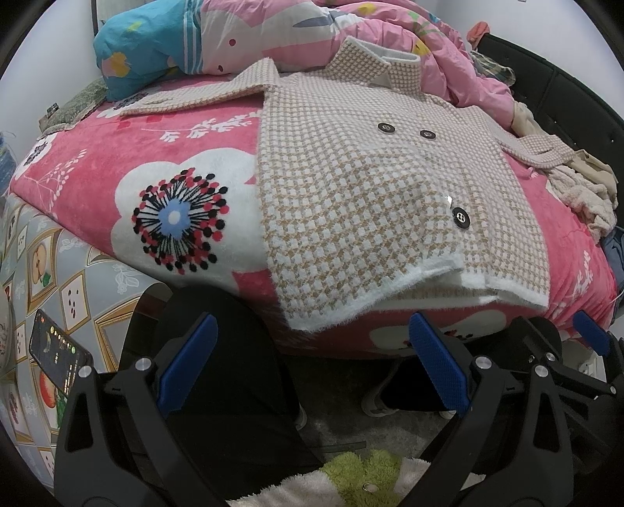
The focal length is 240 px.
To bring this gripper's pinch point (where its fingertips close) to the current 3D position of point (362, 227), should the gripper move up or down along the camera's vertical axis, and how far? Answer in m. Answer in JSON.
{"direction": "up", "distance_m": 0.055}

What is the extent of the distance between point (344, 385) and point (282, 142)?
24.12 inches

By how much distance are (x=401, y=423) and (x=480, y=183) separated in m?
0.649

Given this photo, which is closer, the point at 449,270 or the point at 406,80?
the point at 449,270

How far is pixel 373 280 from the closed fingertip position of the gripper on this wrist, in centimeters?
10.7

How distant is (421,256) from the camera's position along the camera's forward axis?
211 mm

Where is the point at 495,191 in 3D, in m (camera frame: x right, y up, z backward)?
(0.281, 0.087, -0.284)

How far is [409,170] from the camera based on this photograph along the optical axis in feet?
0.747

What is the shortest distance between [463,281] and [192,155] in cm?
35.8

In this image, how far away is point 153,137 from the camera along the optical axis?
0.305 metres

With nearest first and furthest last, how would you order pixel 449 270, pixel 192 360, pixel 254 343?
pixel 192 360
pixel 449 270
pixel 254 343

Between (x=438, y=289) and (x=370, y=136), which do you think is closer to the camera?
(x=438, y=289)

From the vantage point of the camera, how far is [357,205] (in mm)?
226

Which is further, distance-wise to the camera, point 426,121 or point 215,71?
point 215,71

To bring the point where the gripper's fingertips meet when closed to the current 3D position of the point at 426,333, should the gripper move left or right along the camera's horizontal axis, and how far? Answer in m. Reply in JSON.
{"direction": "right", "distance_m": 0.047}

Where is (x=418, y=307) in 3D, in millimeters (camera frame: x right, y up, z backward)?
(112, -63, -235)

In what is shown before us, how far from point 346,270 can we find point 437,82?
0.611 m

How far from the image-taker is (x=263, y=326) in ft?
0.869

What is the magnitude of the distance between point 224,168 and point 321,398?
1.972ft

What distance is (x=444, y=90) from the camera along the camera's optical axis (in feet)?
1.583

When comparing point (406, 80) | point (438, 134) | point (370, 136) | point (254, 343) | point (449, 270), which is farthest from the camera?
point (406, 80)

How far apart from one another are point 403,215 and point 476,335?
0.232 meters

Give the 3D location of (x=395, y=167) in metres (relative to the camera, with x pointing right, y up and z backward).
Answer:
(0.087, 0.086, -0.235)

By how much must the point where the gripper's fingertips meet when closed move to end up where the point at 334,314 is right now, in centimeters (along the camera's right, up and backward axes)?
(2.0, -2.8, -9.0)

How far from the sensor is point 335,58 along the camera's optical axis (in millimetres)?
434

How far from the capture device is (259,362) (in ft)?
0.711

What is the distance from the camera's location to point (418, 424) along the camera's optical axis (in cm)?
51.7
